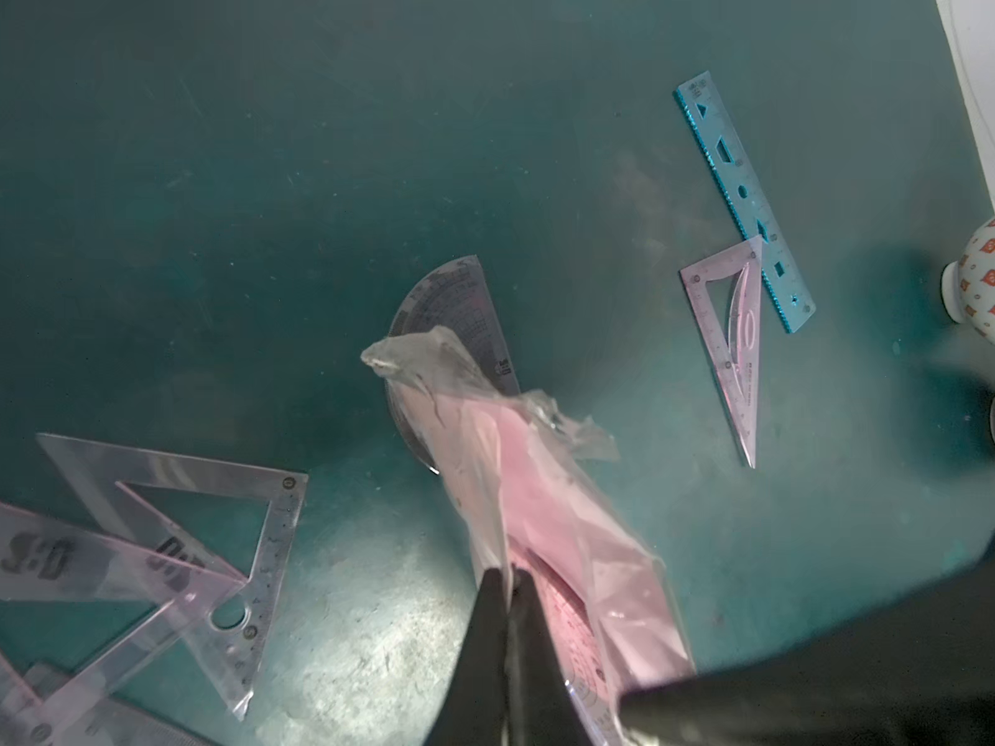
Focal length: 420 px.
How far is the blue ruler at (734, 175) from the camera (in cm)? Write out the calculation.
Actual size ≈ 15.6 cm
Opposite edges: (690, 80), (803, 323)
Size in the image = √((803 - 690)² + (323 - 80)²) = 268 px
Distance from the camera = focal length · actual size / size in the image = 420 · 15.6 / 268 = 24.4 cm
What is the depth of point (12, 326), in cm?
12.8
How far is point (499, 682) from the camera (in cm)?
6.5
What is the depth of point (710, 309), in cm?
23.8
